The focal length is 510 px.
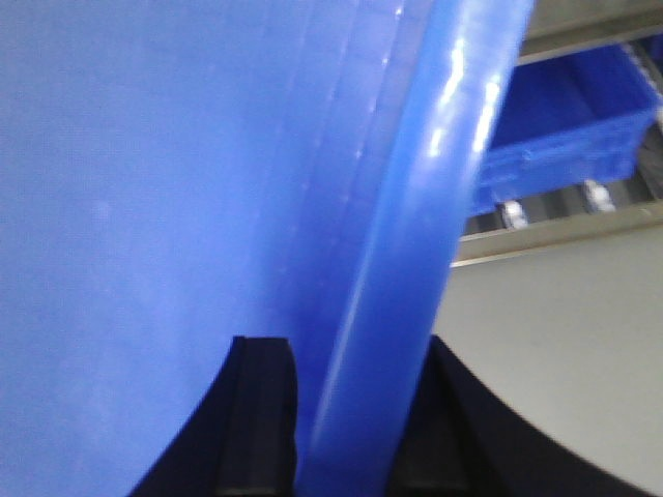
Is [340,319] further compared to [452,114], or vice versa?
[340,319]

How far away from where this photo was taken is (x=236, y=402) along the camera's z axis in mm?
85

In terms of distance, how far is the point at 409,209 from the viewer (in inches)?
3.42

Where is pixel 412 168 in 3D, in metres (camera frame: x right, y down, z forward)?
(0.014, -0.011, 0.088)

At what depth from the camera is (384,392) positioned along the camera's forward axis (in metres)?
0.084

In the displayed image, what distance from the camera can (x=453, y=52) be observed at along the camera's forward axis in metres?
0.087

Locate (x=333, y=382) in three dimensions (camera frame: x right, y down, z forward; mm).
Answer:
(0, 26, 86)

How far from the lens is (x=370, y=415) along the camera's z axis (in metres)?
0.082

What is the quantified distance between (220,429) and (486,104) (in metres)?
0.068

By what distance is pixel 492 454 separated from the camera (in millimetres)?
69

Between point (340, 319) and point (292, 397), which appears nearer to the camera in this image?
point (292, 397)

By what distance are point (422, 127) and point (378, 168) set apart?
7.1 centimetres

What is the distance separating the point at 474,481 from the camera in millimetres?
72

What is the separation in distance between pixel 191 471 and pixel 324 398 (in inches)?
1.02

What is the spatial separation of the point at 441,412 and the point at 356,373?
0.62 inches

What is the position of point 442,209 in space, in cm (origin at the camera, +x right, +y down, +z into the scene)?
(1.9, -0.4, 8.7)

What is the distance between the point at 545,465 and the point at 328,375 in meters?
0.036

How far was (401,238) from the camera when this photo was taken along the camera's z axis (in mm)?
86

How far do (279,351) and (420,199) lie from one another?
4.0cm

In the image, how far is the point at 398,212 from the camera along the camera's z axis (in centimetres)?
8.7
